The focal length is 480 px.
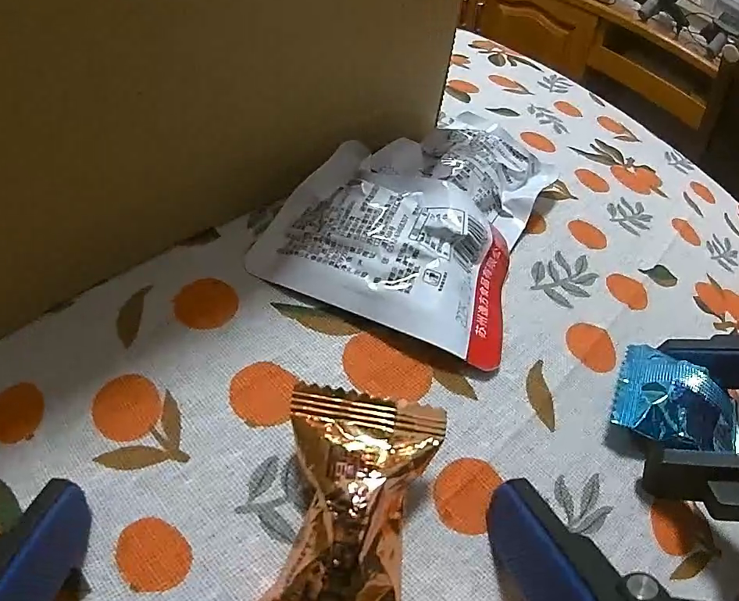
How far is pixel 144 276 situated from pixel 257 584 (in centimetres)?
10.6

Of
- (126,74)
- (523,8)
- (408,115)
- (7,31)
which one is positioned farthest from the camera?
(523,8)

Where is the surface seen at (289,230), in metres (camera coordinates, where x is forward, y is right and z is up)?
(0.162, -0.027, 0.024)

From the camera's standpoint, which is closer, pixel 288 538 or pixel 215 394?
pixel 288 538

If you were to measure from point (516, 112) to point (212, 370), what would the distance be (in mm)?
243

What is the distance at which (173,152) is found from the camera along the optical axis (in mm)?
133

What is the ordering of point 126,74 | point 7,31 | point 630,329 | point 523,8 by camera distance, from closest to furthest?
point 7,31 → point 126,74 → point 630,329 → point 523,8

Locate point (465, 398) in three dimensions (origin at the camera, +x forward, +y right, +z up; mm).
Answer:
(135, 28, -28)

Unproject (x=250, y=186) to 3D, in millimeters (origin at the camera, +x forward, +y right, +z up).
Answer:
(166, -42, 42)

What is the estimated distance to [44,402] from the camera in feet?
0.370

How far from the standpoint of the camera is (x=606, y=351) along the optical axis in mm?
155

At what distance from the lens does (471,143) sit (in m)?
0.197

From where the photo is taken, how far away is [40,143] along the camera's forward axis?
98 mm

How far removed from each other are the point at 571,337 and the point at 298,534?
11.2 centimetres

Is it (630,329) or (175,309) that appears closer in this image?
(175,309)

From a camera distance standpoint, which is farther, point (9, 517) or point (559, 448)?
point (559, 448)

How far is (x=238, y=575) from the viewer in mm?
94

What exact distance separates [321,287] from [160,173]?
0.062 metres

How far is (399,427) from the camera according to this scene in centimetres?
10.2

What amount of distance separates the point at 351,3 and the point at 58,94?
9.6 cm

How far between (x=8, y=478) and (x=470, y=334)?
0.140 m

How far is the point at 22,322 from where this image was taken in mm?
127

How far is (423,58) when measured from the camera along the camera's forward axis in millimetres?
181
